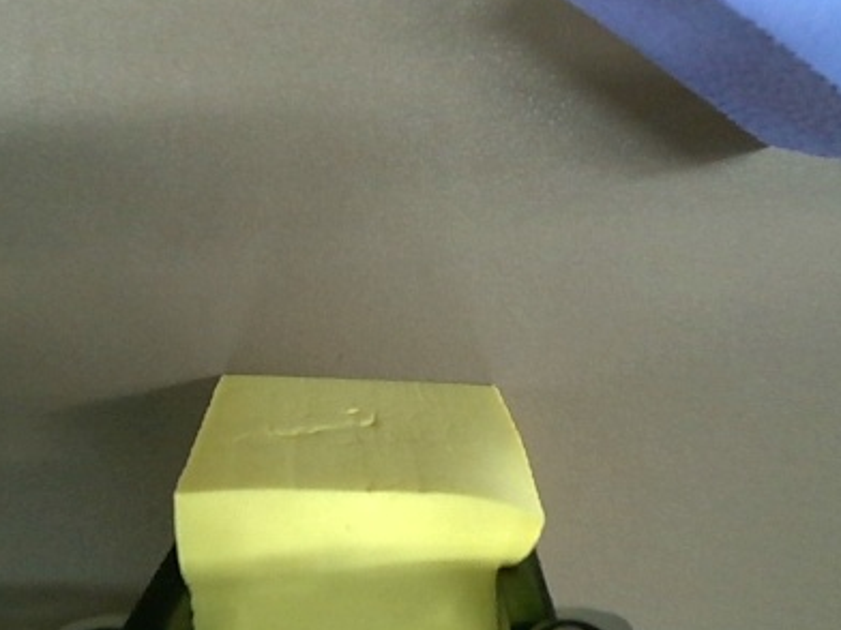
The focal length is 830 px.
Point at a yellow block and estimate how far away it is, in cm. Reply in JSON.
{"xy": [352, 515], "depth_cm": 13.3}
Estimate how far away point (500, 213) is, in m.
0.183
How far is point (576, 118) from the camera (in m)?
0.179
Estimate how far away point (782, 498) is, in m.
0.203
